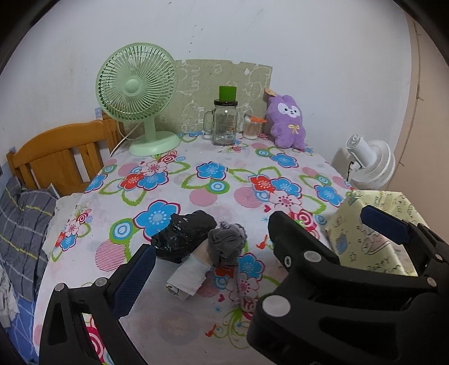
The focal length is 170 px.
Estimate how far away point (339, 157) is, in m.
0.785
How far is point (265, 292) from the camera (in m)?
0.188
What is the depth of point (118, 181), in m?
0.350
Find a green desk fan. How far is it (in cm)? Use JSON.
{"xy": [137, 95], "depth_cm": 31.2}
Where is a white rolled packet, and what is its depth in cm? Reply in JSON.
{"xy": [188, 278], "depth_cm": 17.9}
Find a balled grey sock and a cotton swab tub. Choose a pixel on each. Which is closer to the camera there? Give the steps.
Balled grey sock: at (227, 244), depth ≈ 19.5 cm
Cotton swab tub: at (252, 129), depth ≈ 56.2 cm
Comparison: 19.5 < 56.2
Answer: balled grey sock
